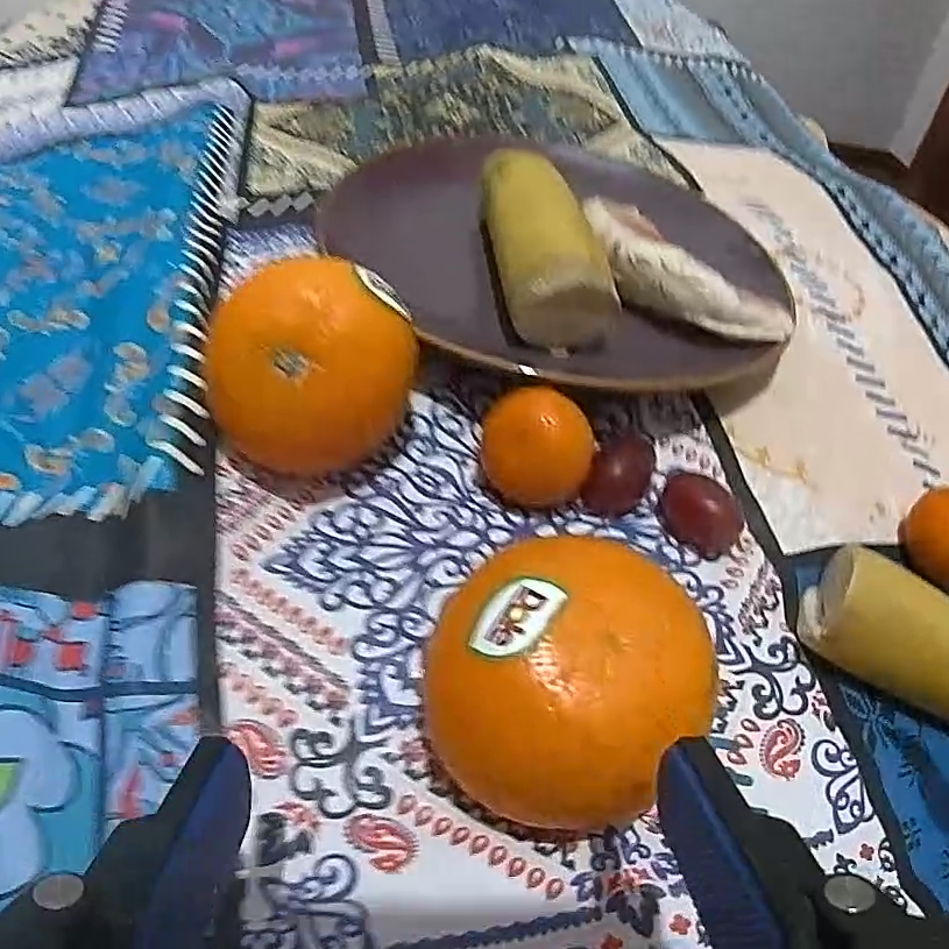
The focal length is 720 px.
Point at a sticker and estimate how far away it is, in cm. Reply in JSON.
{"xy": [523, 608], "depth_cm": 14.1}
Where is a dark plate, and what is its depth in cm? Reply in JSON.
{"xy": [406, 214], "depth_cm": 27.2}
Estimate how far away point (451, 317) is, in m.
0.237
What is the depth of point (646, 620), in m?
0.144
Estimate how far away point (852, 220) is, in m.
0.337
